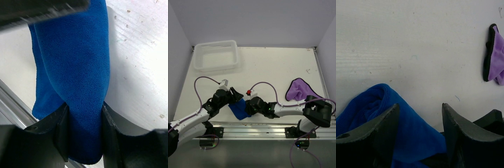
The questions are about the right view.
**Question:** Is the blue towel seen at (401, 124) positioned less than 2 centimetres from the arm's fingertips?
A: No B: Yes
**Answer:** A

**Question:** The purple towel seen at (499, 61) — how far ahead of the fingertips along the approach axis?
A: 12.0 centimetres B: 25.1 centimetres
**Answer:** B

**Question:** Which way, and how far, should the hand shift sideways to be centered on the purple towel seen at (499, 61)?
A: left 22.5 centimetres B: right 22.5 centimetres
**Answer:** B

